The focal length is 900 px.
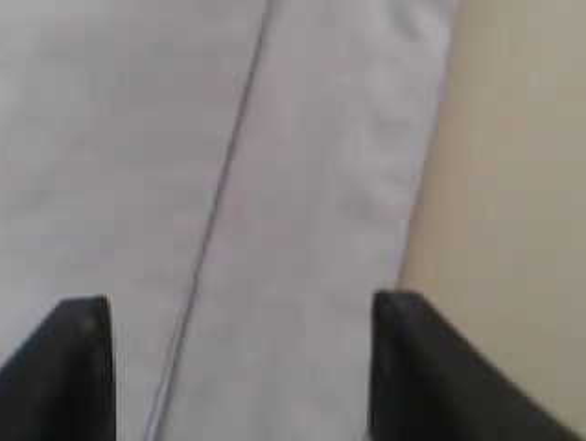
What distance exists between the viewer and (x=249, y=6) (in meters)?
0.224

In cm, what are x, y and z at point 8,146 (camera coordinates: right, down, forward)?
(-7.7, -2.0, 24.0)

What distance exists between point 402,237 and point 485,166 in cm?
2.6

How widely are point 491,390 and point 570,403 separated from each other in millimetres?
132

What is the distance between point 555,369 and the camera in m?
0.216

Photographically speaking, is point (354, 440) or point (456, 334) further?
point (354, 440)

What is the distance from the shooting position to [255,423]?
0.763 feet

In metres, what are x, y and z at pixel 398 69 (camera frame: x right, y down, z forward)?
(0.025, -0.036, 0.217)

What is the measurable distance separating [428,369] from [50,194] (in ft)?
0.536

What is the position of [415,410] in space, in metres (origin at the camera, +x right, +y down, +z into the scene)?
(0.013, 0.019, 0.099)

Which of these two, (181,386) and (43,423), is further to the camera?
(181,386)

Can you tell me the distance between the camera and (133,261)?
235 mm

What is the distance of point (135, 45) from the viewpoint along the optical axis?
0.757ft

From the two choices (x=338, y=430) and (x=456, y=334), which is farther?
(x=338, y=430)

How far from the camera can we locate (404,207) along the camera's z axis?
0.220 m

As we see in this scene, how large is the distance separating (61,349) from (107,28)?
0.149m

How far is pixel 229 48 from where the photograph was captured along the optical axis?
22.6 cm

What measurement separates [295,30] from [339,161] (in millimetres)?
34

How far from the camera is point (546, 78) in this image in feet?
0.688

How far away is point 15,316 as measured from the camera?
241 mm
